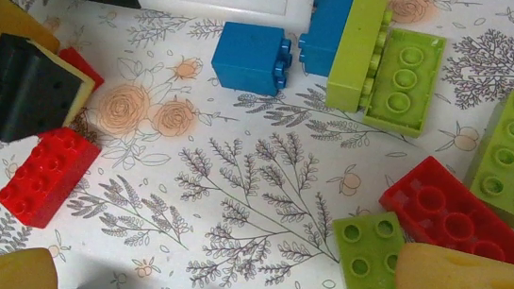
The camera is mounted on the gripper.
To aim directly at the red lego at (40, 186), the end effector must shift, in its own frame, down.
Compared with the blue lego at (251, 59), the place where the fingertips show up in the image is lower.
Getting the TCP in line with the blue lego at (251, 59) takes 0.7 in to the right and 0.5 in up.
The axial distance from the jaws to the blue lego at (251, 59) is 5.8 in.
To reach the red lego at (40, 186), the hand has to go left.
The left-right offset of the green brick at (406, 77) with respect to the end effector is 4.3 in to the right.
